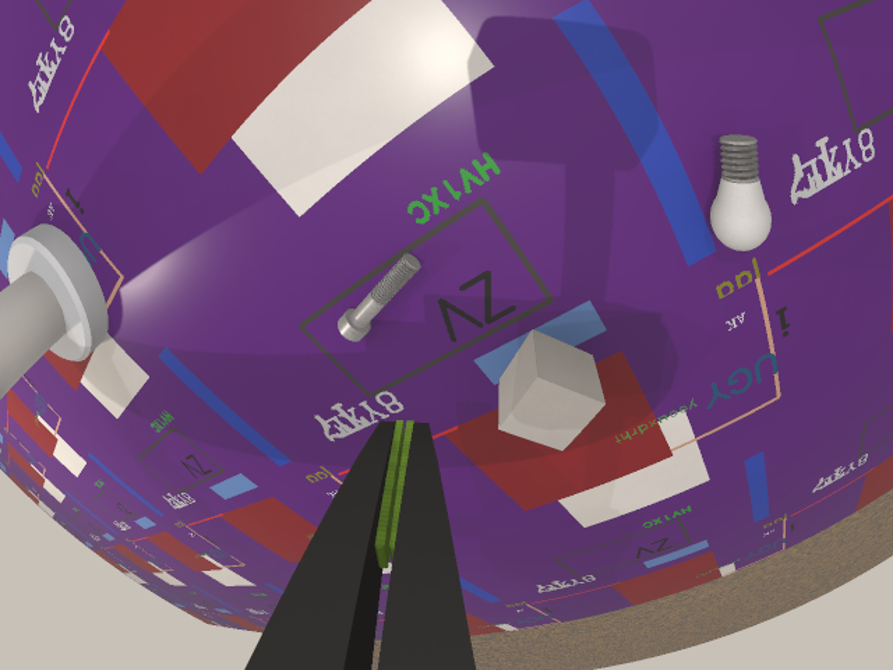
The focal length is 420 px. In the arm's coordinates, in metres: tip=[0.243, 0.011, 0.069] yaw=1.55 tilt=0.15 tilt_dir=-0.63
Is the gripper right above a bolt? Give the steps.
Bolt: at (384, 291)
Where the gripper would land: (434, 312)
Offset right in the picture: about -0.018 m
Offset up in the picture: about 0.014 m
Picture right, in the arm's axes = (cos(yaw), sin(yaw)) = (cos(1.55), sin(1.55)) = (0.021, 1.000)
Picture up, in the arm's axes = (-sin(yaw), cos(yaw)) = (-1.000, 0.021)
Move = offset right * picture right + offset up * picture up = -0.018 * (0.021, 1.000) + 0.014 * (-1.000, 0.021) = (-0.014, -0.018) m
Target = tip + move = (0.243, 0.011) + (-0.014, -0.018) = (0.229, -0.007) m
Distance to move = sqrt((-0.014)^2 + (-0.018)^2) = 0.023 m
Lined up (within 0.02 m)? 0.023 >= 0.02, so no
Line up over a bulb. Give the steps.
Bulb: at (740, 197)
Where the gripper would land: (434, 312)
Offset right in the picture: about 0.103 m
Offset up in the picture: about 0.066 m
Picture right, in the arm's axes = (cos(yaw), sin(yaw)) = (cos(1.55), sin(1.55)) = (0.021, 1.000)
Picture up, in the arm's axes = (-sin(yaw), cos(yaw)) = (-1.000, 0.021)
Move = offset right * picture right + offset up * picture up = 0.103 * (0.021, 1.000) + 0.066 * (-1.000, 0.021) = (-0.064, 0.104) m
Target = tip + move = (0.243, 0.011) + (-0.064, 0.104) = (0.179, 0.115) m
Distance to move = sqrt((-0.064)^2 + 0.104^2) = 0.122 m
Lined up before the move (within 0.02 m)? 0.122 >= 0.02, so no
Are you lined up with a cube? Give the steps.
Cube: at (549, 391)
Where the gripper would land: (434, 312)
Offset right in the picture: about 0.045 m
Offset up in the picture: about -0.011 m
Picture right, in the arm's axes = (cos(yaw), sin(yaw)) = (cos(1.55), sin(1.55)) = (0.021, 1.000)
Picture up, in the arm's axes = (-sin(yaw), cos(yaw)) = (-1.000, 0.021)
Move = offset right * picture right + offset up * picture up = 0.045 * (0.021, 1.000) + (-0.011) * (-1.000, 0.021) = (0.012, 0.045) m
Target = tip + move = (0.243, 0.011) + (0.012, 0.045) = (0.255, 0.056) m
Distance to move = sqrt(0.012^2 + 0.045^2) = 0.047 m
Lined up (within 0.02 m)? 0.047 >= 0.02, so no
